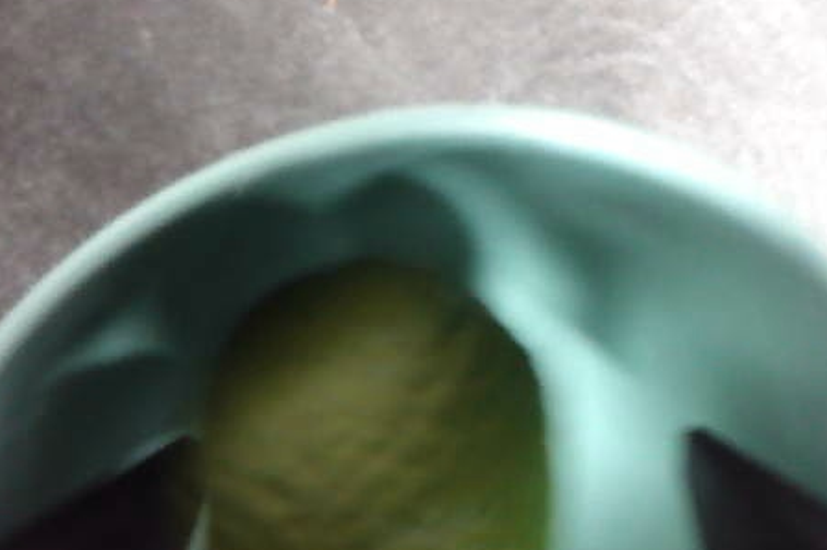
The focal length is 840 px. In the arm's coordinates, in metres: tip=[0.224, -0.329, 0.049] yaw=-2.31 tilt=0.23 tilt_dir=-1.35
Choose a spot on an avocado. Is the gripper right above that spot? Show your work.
Avocado: at (371, 484)
Going straight down, the gripper lands at: (447, 454)
Offset right in the picture: about -0.011 m
Offset up in the picture: about 0.006 m, ignoring height (the point only appears below the landing spot because of the viewpoint)
Picture right, in the arm's axes = (cos(yaw), sin(yaw)) = (cos(-2.31), sin(-2.31)) = (-0.674, -0.739)
Picture up, in the arm's axes = (-sin(yaw), cos(yaw)) = (0.739, -0.674)
Move = offset right * picture right + offset up * picture up = -0.011 * (-0.674, -0.739) + 0.006 * (0.739, -0.674) = (0.012, 0.004) m
New position = tip + move = (0.224, -0.329) + (0.012, 0.004) = (0.236, -0.325) m
Length of the move = sqrt(0.012^2 + 0.004^2) = 0.013 m
Lined up (within 0.02 m)? 0.013 < 0.02, so yes
